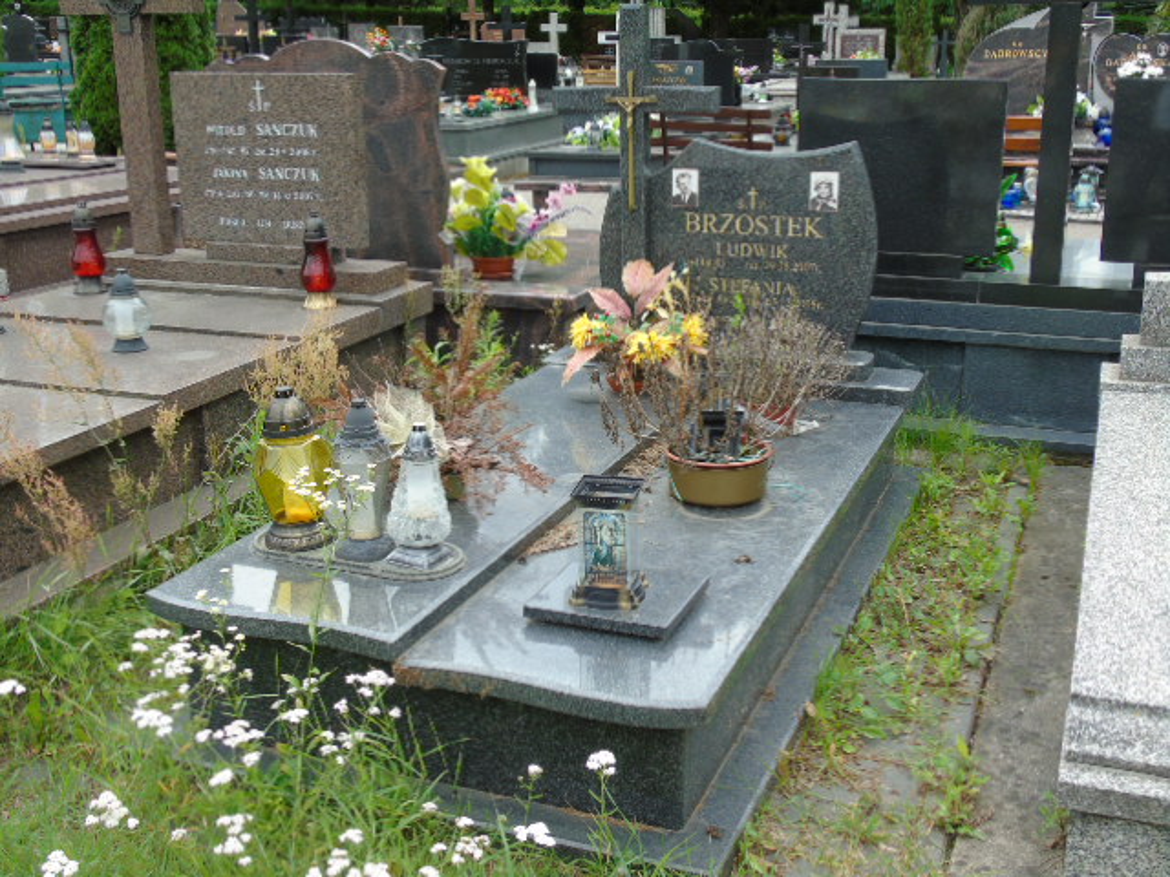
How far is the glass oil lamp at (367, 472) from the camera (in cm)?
266.2
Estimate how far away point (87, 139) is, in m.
9.299
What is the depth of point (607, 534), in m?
2.444
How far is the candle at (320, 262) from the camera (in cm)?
488.8
